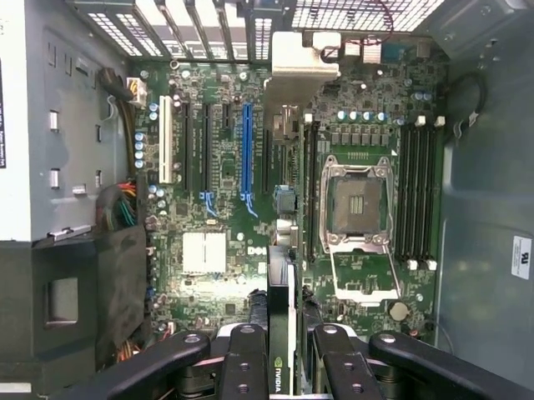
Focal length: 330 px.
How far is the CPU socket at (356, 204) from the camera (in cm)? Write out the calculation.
True size ~ 8.6 cm
Endpoints: (355, 248), (357, 165)
Apparent size = sqrt((357 - 355)**2 + (248 - 165)**2) = 83 px
Distance = focal length * true size / apparent size = 330 * 8.6 / 83 = 34.2 cm
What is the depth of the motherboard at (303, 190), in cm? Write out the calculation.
True size ~ 30.2 cm
Endpoints: (148, 190), (439, 190)
Apparent size = 439 - 148 = 291 px
Distance = focal length * true size / apparent size = 330 * 30.2 / 291 = 34.2 cm
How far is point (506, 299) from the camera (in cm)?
25.0
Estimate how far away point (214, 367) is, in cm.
9.4
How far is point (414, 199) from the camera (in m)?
0.344
